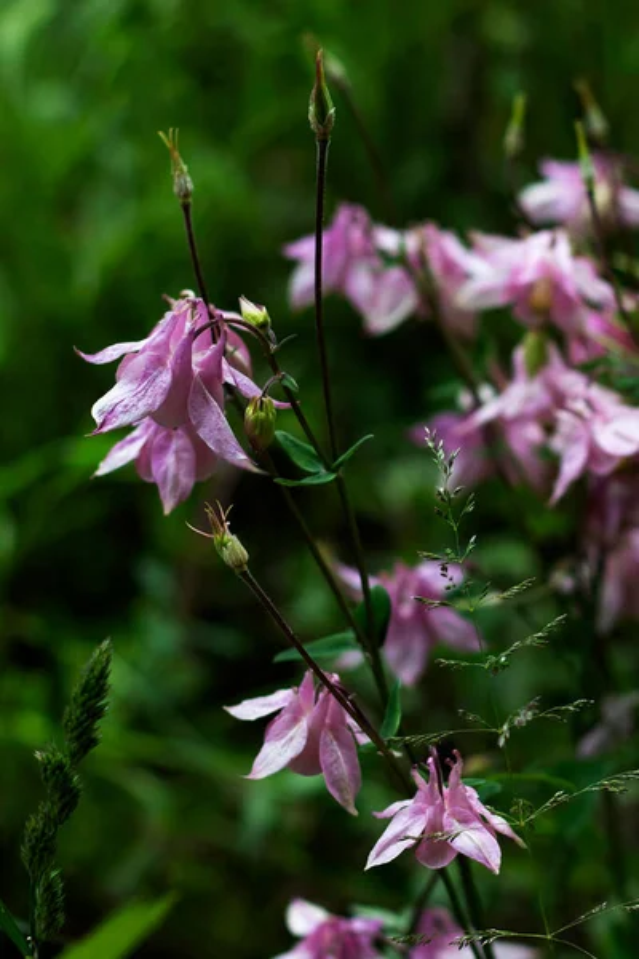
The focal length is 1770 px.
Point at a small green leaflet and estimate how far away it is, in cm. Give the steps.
Position in the image: (321, 648)
Endpoints: (273, 660), (353, 640)
Apparent size = √((353 - 273)² + (660 - 640)²) = 82 px
True size ≈ 2.9 cm
Distance from the camera = focal length · true size / apparent size = 1770 · 2.9 / 82 = 62.6 cm
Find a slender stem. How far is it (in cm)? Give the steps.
Position in the image: (318, 290)
Endpoints: (318, 139), (334, 459)
Apparent size = √((334 - 318)² + (459 - 139)²) = 320 px
True size ≈ 10.0 cm
Distance from the camera = focal length · true size / apparent size = 1770 · 10.0 / 320 = 55.3 cm
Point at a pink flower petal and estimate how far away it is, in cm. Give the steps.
Position in the image: (339, 760)
Endpoints: (331, 704), (352, 814)
Apparent size = √((352 - 331)² + (814 - 704)²) = 112 px
True size ≈ 3.6 cm
Distance from the camera = focal length · true size / apparent size = 1770 · 3.6 / 112 = 56.9 cm
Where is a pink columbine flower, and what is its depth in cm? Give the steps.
Position in the image: (441, 823)
Endpoints: (377, 817), (507, 823)
Apparent size = √((507 - 377)² + (823 - 817)²) = 130 px
True size ≈ 3.9 cm
Distance from the camera = focal length · true size / apparent size = 1770 · 3.9 / 130 = 53.1 cm
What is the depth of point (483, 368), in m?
0.791
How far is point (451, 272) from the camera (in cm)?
82.6
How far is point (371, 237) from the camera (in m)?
0.813
